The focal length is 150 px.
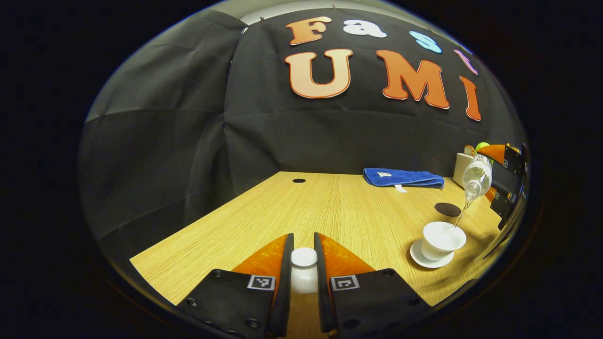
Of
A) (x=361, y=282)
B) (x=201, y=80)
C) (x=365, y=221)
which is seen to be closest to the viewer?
(x=361, y=282)

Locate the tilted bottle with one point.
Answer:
(476, 176)

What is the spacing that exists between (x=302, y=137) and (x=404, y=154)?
494 mm

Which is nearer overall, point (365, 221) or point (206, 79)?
point (365, 221)

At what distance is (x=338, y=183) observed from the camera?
23.55 inches

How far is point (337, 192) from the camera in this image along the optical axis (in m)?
0.511

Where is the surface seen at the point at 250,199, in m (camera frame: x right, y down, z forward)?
(-0.153, 0.089, 0.427)

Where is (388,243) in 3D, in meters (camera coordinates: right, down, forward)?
(0.159, 0.146, 0.216)

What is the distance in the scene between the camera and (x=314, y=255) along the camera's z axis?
4.06 inches

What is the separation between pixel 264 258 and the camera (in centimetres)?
9.8

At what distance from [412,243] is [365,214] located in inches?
6.05

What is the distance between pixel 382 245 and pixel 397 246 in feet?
0.101

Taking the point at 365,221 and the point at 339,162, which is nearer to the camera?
the point at 365,221

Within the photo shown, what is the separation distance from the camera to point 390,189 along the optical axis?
1.640 ft

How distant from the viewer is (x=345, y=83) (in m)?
0.544

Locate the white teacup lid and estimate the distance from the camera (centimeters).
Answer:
[304, 270], 8.8 centimeters

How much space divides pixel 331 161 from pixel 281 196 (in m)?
0.341

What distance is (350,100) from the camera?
0.575 metres

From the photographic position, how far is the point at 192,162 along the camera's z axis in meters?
0.492
